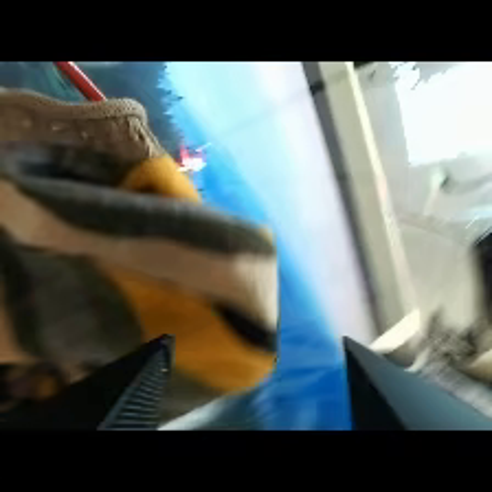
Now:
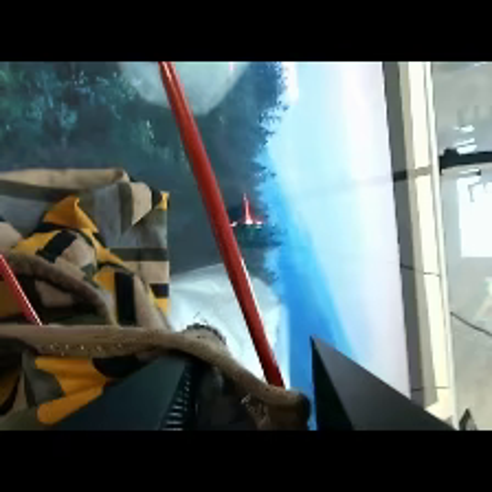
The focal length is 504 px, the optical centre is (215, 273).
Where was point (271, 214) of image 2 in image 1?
[180, 135]
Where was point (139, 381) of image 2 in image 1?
on the gripper
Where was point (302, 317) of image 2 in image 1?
hidden
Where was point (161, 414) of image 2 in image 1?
on the gripper
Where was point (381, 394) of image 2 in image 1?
on the gripper
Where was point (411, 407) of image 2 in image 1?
on the gripper
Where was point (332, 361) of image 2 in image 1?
on the gripper
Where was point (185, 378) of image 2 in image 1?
on the gripper
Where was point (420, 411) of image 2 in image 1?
on the gripper
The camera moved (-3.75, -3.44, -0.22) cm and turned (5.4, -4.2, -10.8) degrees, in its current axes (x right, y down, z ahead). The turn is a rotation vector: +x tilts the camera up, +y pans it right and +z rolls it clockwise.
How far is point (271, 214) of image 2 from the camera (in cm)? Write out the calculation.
In image 1: (180, 135)
Lens distortion: small
Without the rotation = (180, 135) rotated by (-5.4, 4.2, 10.8) degrees = (239, 184)
Disparity in x = 239 - 271 = -32 px
Pixels from centre = 239 - 215 = 24 px
Depth = (focal length × move right - pixels from centre × move ahead) / disparity = (504 × (-3.75) - 24 × (-0.22)) / (-32) = (-1890 - (-5.28)) / (-32) = -1884.72 / (-32) = 58.9 cm
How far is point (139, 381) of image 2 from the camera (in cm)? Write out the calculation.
In image 1: it moves with the camera, so can't triangulate
Depth ≈ 12.7 cm
